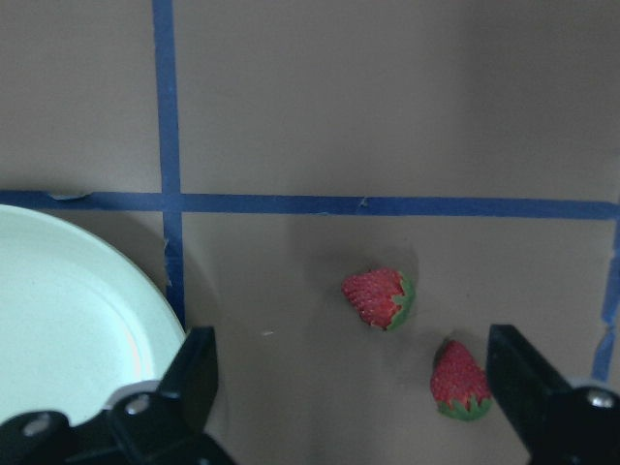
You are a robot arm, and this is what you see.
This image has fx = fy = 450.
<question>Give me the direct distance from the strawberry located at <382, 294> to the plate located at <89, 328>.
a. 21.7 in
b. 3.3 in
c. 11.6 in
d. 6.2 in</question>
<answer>d. 6.2 in</answer>
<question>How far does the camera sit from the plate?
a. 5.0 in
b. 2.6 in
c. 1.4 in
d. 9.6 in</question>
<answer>d. 9.6 in</answer>
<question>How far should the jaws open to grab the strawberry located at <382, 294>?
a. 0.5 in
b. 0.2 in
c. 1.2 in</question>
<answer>c. 1.2 in</answer>
